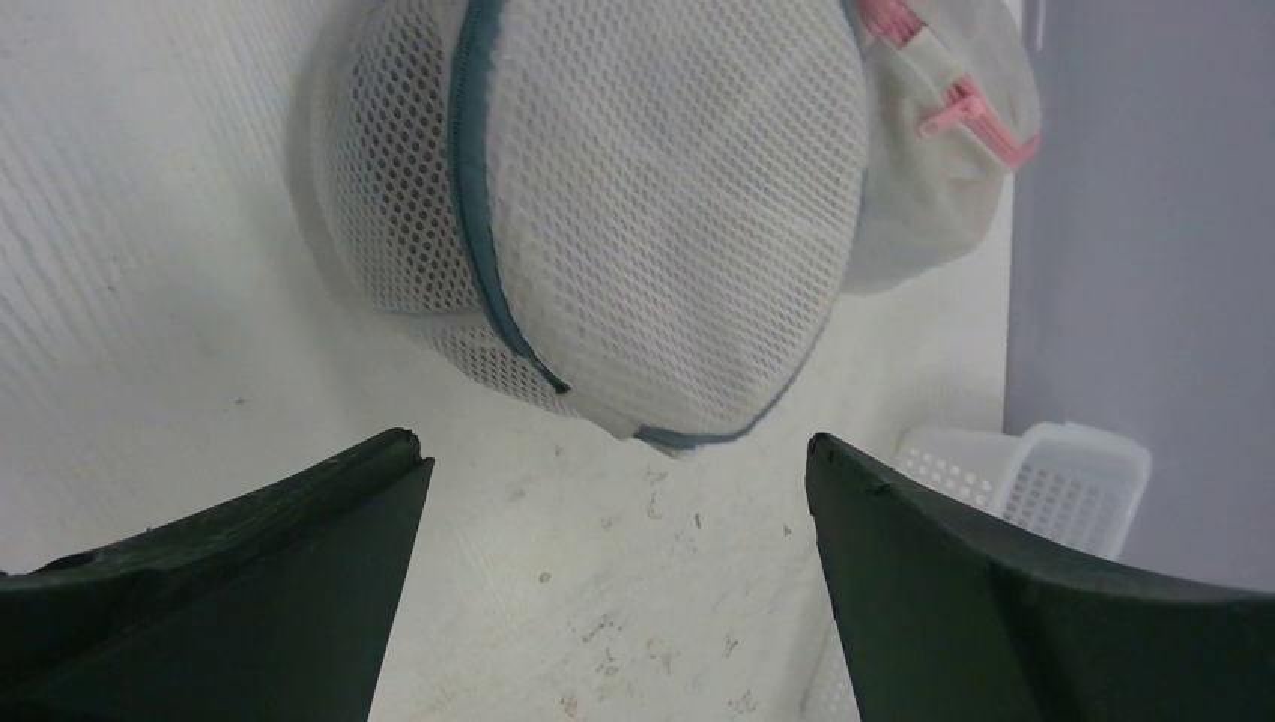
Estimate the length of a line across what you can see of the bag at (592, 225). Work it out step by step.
Physical span ~ 18.3 cm
Endpoints: (330, 225), (854, 225)
Apparent span = 854 - 330 = 524 px
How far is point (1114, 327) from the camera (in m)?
0.542
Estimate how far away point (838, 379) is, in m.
0.468
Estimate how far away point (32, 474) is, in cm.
23.4
